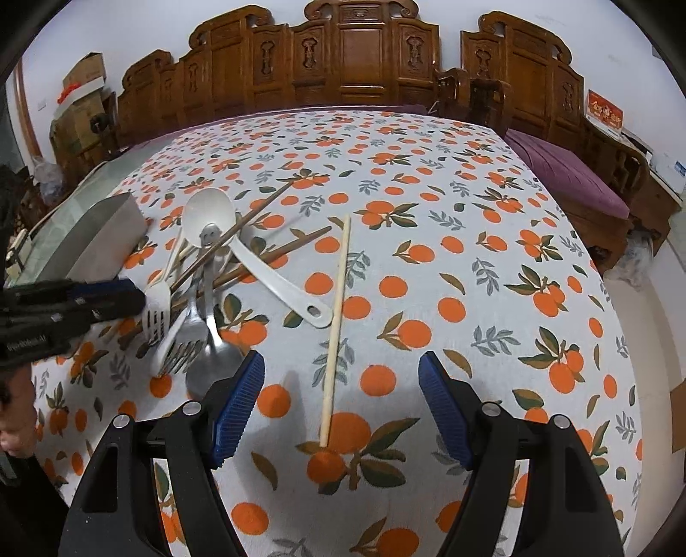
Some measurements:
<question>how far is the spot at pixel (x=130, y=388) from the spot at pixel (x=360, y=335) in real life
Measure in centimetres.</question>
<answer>About 17.9 cm.</answer>
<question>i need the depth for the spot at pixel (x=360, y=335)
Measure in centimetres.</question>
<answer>About 16.7 cm.</answer>
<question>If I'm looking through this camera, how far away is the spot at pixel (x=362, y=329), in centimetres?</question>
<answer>About 17.0 cm.</answer>
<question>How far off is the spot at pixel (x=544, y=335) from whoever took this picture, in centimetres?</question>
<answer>About 15.4 cm.</answer>
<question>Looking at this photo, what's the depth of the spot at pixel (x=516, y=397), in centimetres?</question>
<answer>About 13.0 cm.</answer>
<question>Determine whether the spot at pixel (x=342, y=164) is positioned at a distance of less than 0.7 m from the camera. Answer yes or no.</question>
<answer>Yes.</answer>
